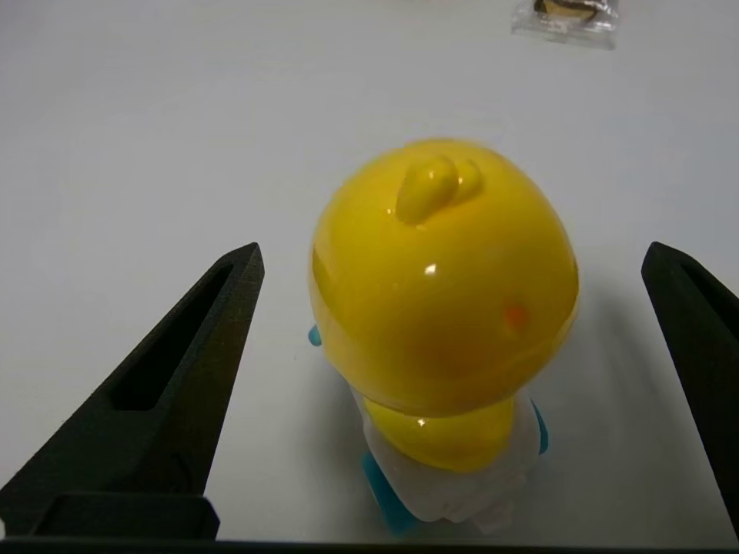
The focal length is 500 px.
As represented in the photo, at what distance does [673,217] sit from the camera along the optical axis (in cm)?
23.9

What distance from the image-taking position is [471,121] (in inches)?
10.84

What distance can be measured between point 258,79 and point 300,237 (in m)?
0.114

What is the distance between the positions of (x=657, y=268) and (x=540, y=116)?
0.186 m

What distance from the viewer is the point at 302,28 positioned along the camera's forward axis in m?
0.318

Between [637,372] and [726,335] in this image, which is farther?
[637,372]

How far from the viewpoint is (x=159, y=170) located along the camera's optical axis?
0.843ft

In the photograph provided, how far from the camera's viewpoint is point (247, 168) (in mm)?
258

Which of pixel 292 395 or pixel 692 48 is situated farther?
pixel 692 48

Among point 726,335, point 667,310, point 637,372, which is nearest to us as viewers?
point 726,335

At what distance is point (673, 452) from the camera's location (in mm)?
180

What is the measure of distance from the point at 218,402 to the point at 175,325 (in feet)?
0.057

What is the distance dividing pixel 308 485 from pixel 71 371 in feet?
0.345

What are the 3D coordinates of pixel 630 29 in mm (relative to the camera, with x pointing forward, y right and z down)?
(315, 170, -162)

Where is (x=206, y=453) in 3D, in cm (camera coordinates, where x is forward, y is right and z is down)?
(9.4, -3.0, 3.3)

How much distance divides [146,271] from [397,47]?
19.8 cm

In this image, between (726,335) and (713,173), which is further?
(713,173)

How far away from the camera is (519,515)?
171mm

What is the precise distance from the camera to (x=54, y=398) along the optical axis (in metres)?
0.199

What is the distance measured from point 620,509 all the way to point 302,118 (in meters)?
0.236

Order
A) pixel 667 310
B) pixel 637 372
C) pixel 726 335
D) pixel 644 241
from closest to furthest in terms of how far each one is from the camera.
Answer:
pixel 726 335, pixel 667 310, pixel 637 372, pixel 644 241

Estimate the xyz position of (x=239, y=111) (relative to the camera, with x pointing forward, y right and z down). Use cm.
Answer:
(27.9, -7.0, -8.9)

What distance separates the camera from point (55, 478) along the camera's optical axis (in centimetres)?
7.0
